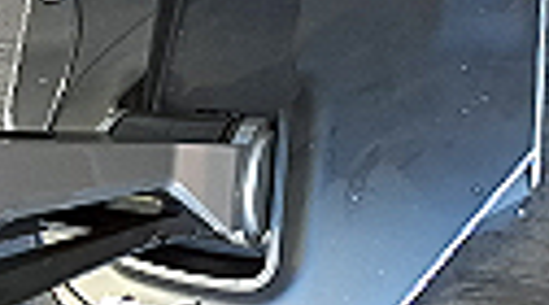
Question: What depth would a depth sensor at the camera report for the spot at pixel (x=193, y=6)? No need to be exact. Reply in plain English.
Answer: In this image, the depth of the spot at pixel (x=193, y=6) is roughly 0.50m.

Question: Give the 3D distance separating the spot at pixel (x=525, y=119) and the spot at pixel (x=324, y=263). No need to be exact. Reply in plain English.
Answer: Taking depth into account, the spot at pixel (x=525, y=119) and the spot at pixel (x=324, y=263) are 0.23m apart.

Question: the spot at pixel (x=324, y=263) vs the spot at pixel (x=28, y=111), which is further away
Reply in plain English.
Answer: For the spot at pixel (x=324, y=263) versus the spot at pixel (x=28, y=111), the deeper object is the spot at pixel (x=28, y=111).

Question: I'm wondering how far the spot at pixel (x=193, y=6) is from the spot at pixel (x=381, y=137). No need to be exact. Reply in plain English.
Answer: The actual distance between the spot at pixel (x=381, y=137) and the spot at pixel (x=193, y=6) is close to 0.30m.

